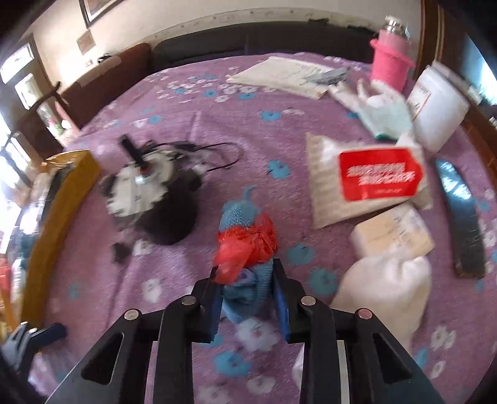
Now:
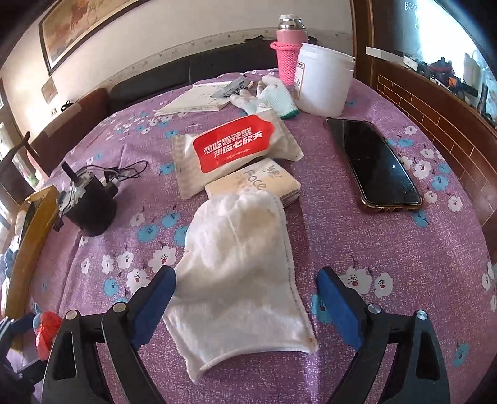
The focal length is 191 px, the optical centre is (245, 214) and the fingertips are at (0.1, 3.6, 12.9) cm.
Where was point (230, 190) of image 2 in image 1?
[385, 242]
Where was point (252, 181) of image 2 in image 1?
[401, 234]
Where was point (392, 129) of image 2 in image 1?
[476, 186]
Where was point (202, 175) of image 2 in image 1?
[343, 203]
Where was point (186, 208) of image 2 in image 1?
[317, 242]
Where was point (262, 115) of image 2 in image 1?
[415, 153]
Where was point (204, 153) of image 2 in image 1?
[347, 174]
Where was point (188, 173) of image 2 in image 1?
[325, 193]
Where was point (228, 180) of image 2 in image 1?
[380, 226]
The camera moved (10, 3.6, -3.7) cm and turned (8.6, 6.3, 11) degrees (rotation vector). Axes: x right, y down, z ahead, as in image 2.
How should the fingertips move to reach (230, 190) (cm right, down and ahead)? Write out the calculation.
In image 1: (385, 242)
Lens distortion: too large to triangulate
Depth by eye ≈ 15.1 cm
Right of the camera = (x − centre x) × depth ÷ focal length = (230 − 245) × 15.1 ÷ 191 = -1.2 cm
Down from the camera = (y − centre y) × depth ÷ focal length = (190 − 214) × 15.1 ÷ 191 = -1.9 cm
Offset = (right, down, depth) − fingertips = (-1.2, -1.9, 15.1) − (0.1, 3.6, 12.9) = (-1.3, -5.5, 2.2) cm
Between the fingers? no
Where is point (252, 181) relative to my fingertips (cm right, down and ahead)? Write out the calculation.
In image 1: (401, 234)
Lens distortion: too large to triangulate
Depth by eye ≈ 15.3 cm
Right of the camera = (x − centre x) × depth ÷ focal length = (252 − 245) × 15.3 ÷ 191 = 0.6 cm
Down from the camera = (y − centre y) × depth ÷ focal length = (181 − 214) × 15.3 ÷ 191 = -2.6 cm
Offset = (right, down, depth) − fingertips = (0.6, -2.6, 15.3) − (0.1, 3.6, 12.9) = (0.5, -6.2, 2.4) cm
Between the fingers? no
